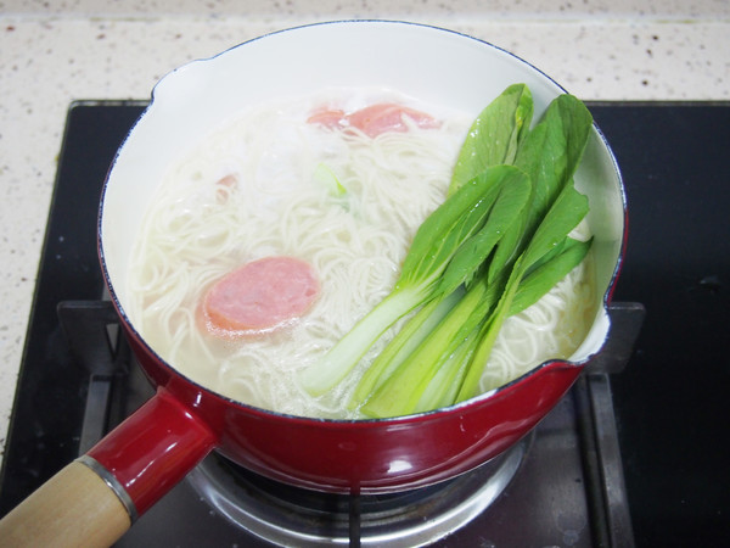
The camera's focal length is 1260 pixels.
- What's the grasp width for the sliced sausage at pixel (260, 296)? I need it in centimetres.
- 2.6cm
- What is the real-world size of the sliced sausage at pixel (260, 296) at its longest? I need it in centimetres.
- 4.3cm
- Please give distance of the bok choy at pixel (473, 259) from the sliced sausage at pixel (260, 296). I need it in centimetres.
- 8.0cm
